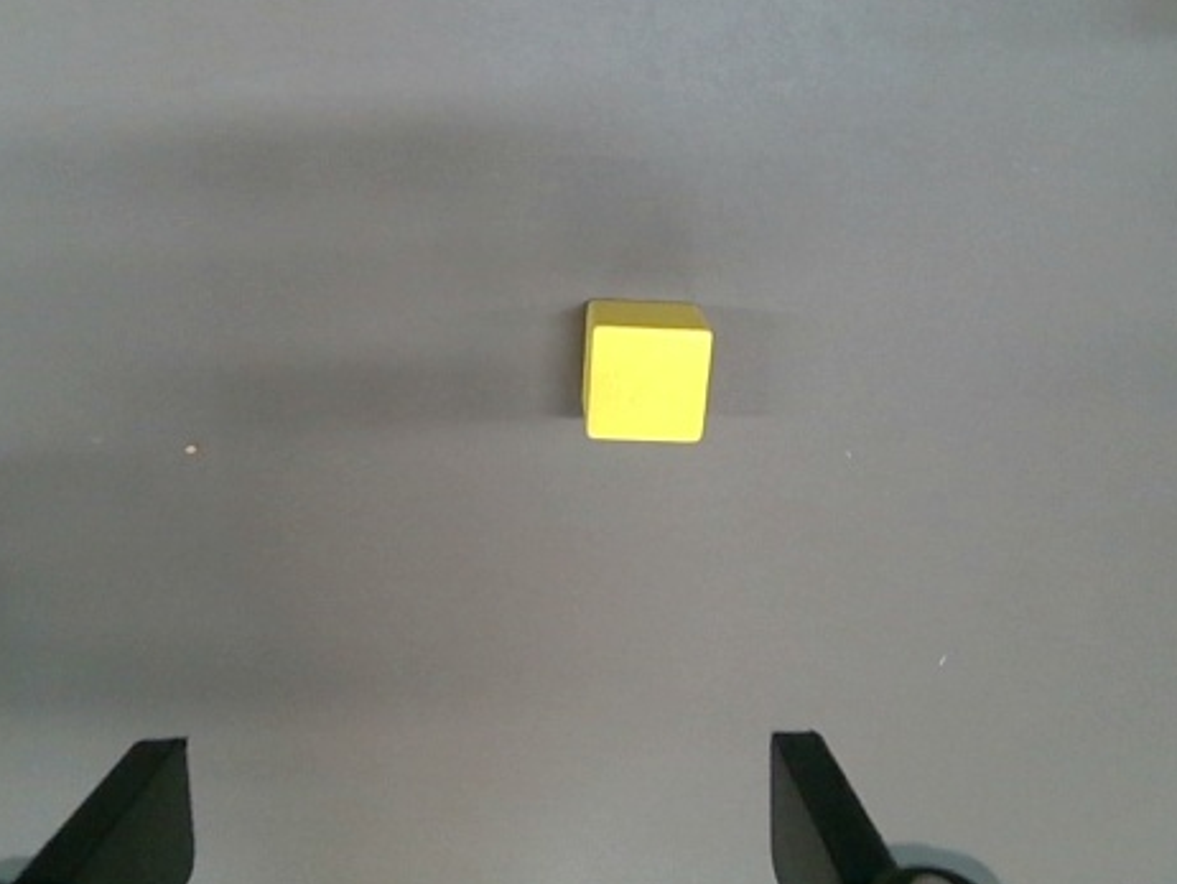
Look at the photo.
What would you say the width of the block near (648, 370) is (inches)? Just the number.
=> 2.1
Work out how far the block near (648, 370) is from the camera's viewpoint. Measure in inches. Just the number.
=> 16.4
